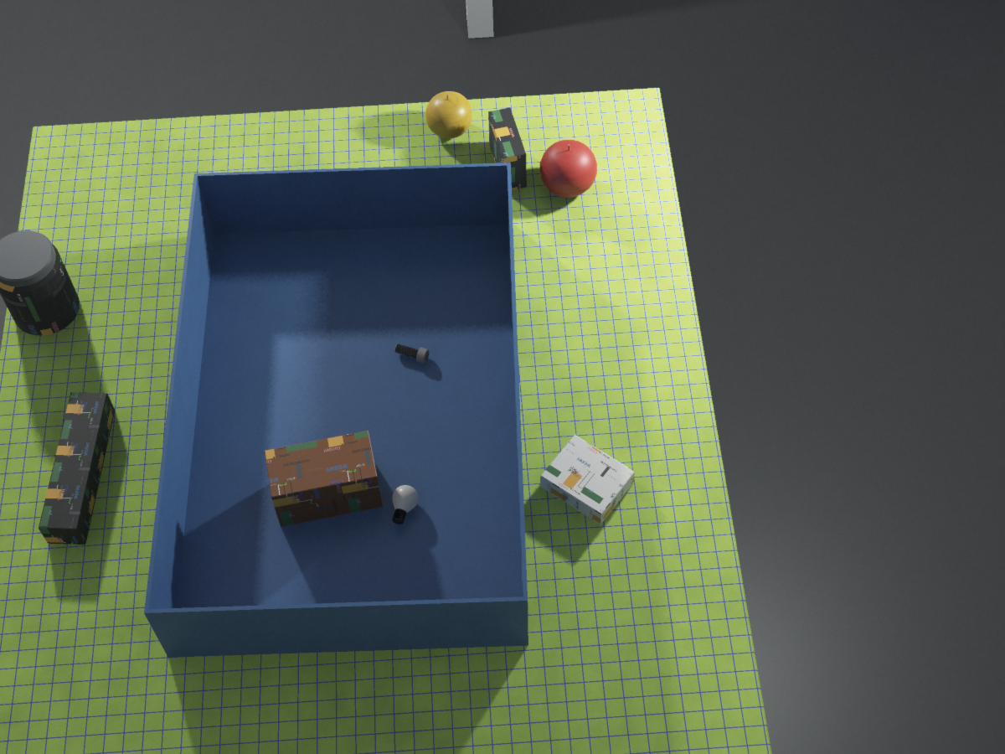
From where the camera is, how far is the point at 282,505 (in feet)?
5.499

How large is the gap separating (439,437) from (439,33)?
188.1 centimetres

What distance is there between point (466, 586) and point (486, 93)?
74.07 inches

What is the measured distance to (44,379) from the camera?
183.9cm

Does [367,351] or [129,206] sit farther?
[129,206]

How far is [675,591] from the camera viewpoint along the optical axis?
1.666 m

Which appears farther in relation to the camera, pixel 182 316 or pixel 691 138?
pixel 691 138

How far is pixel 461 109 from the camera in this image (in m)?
2.002

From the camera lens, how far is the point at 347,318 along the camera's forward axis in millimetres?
1877

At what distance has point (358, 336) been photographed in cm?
186.2

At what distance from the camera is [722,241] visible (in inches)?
121.68

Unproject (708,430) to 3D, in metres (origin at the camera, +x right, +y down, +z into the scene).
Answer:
(0.250, 0.064, 1.780)

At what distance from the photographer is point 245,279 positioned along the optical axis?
1914mm

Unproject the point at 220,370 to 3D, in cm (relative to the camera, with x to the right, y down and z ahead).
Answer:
(-35.2, -0.8, 183.8)

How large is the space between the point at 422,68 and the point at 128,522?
74.38 inches

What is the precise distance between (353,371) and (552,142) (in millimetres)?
455

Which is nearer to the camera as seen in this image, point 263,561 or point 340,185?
point 263,561
